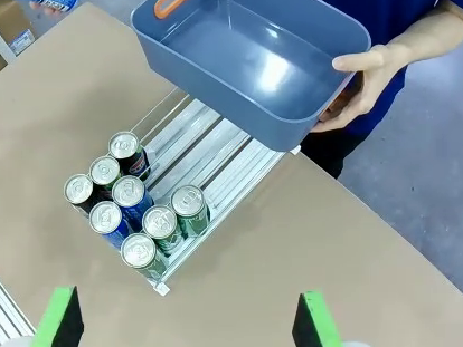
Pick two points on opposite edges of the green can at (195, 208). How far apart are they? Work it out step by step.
Physical size ≈ 4.6 cm
Edges: (178, 216), (207, 204)
Apparent size = sqrt((207 - 178)^2 + (216 - 204)^2) = 31 px
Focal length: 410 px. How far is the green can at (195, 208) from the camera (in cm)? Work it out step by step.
Depth = focal length * physical size / apparent size = 410 * 4.6 / 31 = 60.8 cm
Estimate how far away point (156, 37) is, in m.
0.582
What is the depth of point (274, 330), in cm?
64.7
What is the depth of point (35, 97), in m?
0.892
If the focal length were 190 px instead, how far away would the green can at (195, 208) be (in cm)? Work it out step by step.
Depth = focal length * physical size / apparent size = 190 * 4.6 / 31 = 28.2 cm
